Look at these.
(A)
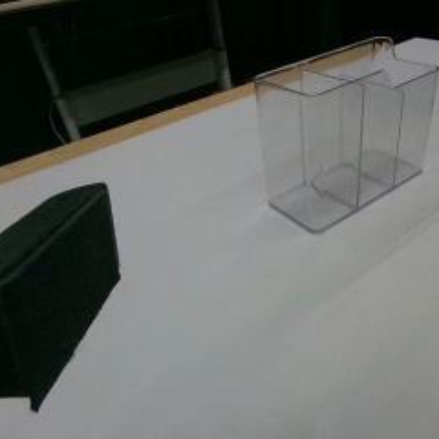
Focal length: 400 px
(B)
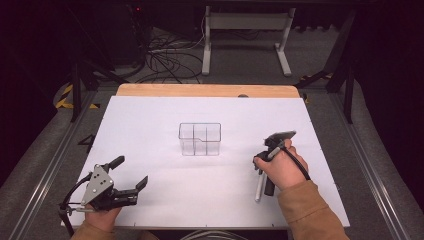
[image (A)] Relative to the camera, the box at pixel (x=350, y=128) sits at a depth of 25.6 centimetres.
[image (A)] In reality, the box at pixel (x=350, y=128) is 13.3 centimetres wide.
